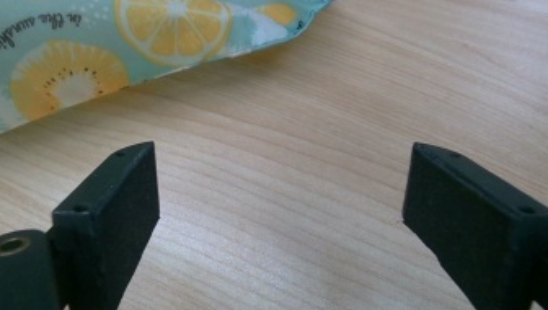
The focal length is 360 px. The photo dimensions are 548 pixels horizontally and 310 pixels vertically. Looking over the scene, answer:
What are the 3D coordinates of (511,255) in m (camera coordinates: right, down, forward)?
(0.044, 0.019, 0.069)

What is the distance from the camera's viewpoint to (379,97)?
0.19 m

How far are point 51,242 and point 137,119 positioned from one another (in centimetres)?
11.4

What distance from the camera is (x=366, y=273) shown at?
14.4 cm

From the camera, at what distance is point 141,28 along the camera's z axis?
15.4 cm

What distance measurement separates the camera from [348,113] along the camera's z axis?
0.18m

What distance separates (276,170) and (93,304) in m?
0.10

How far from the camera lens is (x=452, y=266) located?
0.278 ft

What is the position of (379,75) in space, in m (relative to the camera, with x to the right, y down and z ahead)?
(0.056, -0.043, 0.194)

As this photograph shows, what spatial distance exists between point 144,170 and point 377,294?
0.10 meters

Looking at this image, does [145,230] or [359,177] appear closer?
[145,230]

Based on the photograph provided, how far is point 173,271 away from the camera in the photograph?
138 mm

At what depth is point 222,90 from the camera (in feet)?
0.60

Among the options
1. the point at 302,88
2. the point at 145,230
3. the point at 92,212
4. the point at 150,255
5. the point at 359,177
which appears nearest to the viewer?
the point at 92,212

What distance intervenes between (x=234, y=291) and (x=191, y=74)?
0.11m

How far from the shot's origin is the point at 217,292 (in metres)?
0.14

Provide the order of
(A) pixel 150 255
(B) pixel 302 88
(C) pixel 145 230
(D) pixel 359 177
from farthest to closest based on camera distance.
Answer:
(B) pixel 302 88 > (D) pixel 359 177 > (A) pixel 150 255 > (C) pixel 145 230

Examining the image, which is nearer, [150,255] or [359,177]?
[150,255]

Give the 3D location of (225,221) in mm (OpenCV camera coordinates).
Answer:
(-21, 28, 150)

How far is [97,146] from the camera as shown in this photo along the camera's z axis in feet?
0.53

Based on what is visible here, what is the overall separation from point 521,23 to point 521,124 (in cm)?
8.1

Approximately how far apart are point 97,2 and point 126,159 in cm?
10.1

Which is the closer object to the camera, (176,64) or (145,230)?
(145,230)
